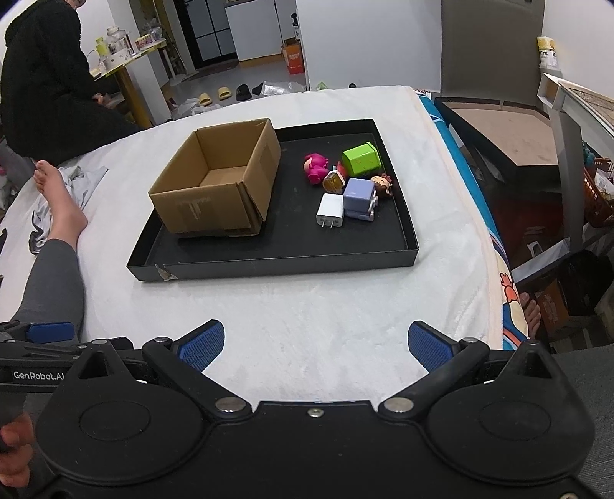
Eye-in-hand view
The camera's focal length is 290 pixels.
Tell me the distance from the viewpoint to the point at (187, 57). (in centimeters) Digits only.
250.1
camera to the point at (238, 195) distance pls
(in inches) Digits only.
13.3
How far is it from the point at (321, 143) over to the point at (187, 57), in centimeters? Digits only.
326.1
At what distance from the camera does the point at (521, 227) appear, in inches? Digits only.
22.8
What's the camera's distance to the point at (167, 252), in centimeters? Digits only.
41.5
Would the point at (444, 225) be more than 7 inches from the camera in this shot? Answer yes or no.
Yes
